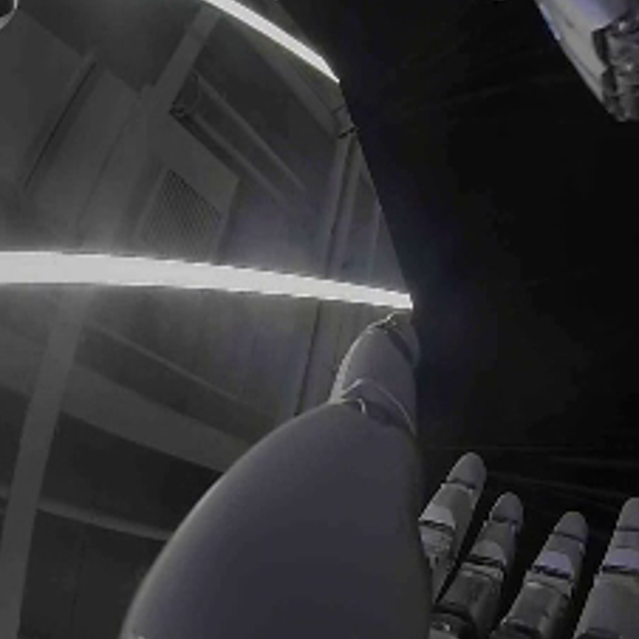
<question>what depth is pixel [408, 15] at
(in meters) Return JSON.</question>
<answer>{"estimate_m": 1.26}</answer>
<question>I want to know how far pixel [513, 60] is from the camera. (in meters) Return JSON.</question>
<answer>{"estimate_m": 1.12}</answer>
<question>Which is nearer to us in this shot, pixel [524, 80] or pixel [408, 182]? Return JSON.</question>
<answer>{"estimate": "pixel [524, 80]"}</answer>
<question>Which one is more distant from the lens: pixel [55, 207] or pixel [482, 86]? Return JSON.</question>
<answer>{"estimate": "pixel [55, 207]"}</answer>
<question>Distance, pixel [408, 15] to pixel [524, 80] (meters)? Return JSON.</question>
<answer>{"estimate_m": 0.45}</answer>
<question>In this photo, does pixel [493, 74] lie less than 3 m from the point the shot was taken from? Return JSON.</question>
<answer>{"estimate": true}</answer>
